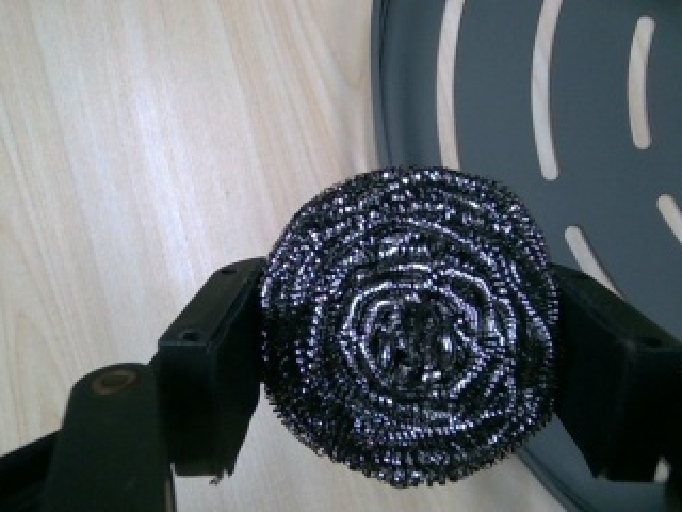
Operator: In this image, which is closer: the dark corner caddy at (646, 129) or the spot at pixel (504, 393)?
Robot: The spot at pixel (504, 393).
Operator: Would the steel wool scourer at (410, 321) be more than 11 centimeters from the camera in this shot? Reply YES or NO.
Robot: NO.
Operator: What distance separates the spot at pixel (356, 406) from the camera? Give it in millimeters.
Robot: About 68 millimeters.
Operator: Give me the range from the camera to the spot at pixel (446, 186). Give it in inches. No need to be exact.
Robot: About 3 inches.
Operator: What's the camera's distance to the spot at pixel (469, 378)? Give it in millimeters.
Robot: About 66 millimeters.
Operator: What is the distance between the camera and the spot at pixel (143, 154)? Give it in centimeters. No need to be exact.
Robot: About 21 centimeters.
